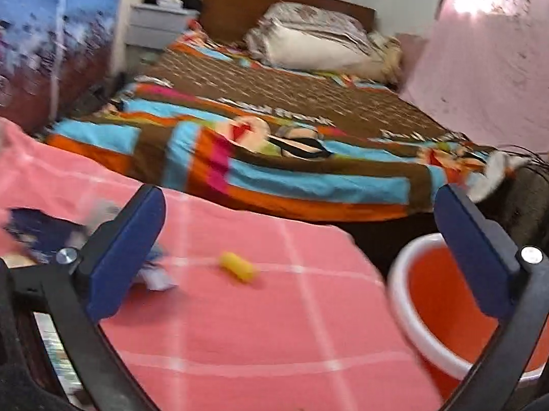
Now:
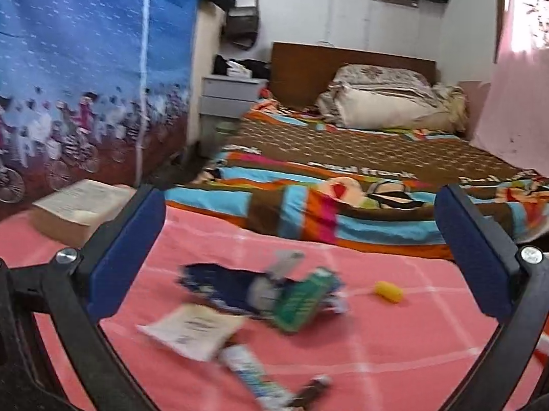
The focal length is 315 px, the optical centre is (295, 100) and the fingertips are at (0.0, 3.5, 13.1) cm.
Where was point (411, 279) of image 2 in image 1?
[275, 252]
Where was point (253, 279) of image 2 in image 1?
[71, 232]
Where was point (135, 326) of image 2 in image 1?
out of view
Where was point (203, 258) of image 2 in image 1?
[48, 201]
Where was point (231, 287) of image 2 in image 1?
[52, 238]
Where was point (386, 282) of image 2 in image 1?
[234, 254]
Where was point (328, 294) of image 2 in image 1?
[147, 263]
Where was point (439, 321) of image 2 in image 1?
[296, 315]
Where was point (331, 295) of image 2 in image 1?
[152, 264]
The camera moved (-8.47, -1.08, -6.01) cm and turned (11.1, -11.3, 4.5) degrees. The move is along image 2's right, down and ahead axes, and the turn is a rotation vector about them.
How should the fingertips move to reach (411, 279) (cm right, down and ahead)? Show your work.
Same point in image 1: (275, 252)
Lens distortion: too large to triangulate
Depth ≈ 29.6 cm
Right of the camera ≈ 13.1 cm
Down from the camera ≈ 20.3 cm
Offset = (right, down, depth) - fingertips = (13.1, 20.3, 29.6) - (0.0, 3.5, 13.1) = (13.1, 16.8, 16.5) cm
Would the fingertips close on that exact spot? no
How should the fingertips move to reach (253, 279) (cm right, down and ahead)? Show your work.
Same point in image 1: (71, 232)
Lens distortion: too large to triangulate
Depth ≈ 24.5 cm
Right of the camera ≈ -3.7 cm
Down from the camera ≈ 15.9 cm
Offset = (right, down, depth) - fingertips = (-3.7, 15.9, 24.5) - (0.0, 3.5, 13.1) = (-3.7, 12.4, 11.4) cm
Would the fingertips close on that exact spot? no
